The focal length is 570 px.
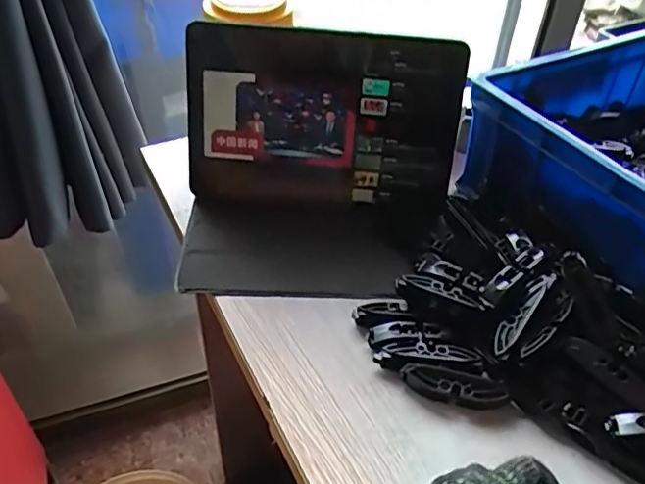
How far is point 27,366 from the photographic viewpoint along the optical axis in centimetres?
131.5

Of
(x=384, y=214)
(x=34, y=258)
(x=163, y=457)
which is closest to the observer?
(x=384, y=214)

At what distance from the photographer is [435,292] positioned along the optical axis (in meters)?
0.464

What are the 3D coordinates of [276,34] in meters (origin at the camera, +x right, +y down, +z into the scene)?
(-0.043, -0.194, 0.536)

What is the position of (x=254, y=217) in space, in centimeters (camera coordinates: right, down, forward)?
(-6.8, -2.5, 57.5)

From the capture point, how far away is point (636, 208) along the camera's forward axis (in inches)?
16.72

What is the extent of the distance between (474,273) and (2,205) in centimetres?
56.4

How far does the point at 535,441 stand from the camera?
39.7cm

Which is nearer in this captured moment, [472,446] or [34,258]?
[472,446]

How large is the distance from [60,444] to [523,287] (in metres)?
1.062

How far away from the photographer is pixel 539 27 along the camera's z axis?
100.1cm

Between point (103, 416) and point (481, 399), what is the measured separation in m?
0.984

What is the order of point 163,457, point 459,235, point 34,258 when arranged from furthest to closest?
1. point 163,457
2. point 34,258
3. point 459,235

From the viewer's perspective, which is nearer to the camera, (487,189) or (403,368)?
(403,368)

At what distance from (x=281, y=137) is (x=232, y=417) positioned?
63.9cm

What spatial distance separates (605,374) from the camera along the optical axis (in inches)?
15.86

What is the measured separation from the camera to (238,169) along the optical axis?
0.566 m

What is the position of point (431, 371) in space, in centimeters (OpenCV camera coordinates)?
(8.0, 9.5, 42.2)

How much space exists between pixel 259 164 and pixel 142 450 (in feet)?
2.775

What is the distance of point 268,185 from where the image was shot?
57.4cm

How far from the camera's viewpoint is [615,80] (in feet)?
2.102

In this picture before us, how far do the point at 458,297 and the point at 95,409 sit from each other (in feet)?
3.166

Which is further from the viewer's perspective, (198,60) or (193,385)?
(193,385)
